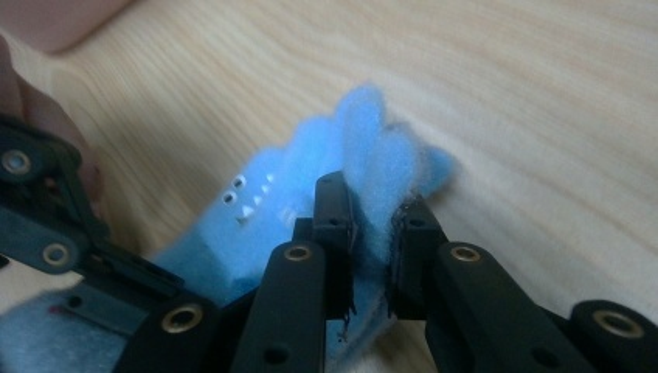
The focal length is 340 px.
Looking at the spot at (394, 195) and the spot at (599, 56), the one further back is the spot at (599, 56).
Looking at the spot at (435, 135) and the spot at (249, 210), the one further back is the spot at (435, 135).
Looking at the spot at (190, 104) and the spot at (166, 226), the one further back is the spot at (190, 104).
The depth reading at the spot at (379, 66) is 15.2 cm.
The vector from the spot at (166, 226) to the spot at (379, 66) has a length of 11.8 cm.
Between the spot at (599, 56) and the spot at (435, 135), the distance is 6.7 cm.
